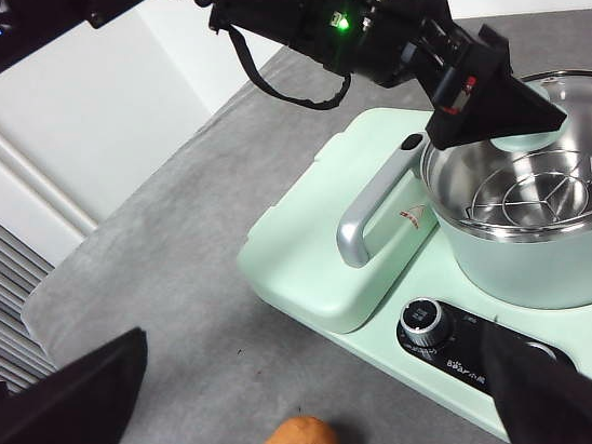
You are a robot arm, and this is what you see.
What distance is point x=258, y=391 from the camera at? Use metres. Just the number.
Answer:
0.491
camera to point x=330, y=220 distance pls
Use metres. Just the number.
Answer:
0.471
Say the depth of point x=293, y=205. Use metres. Just the number.
Answer:
0.517
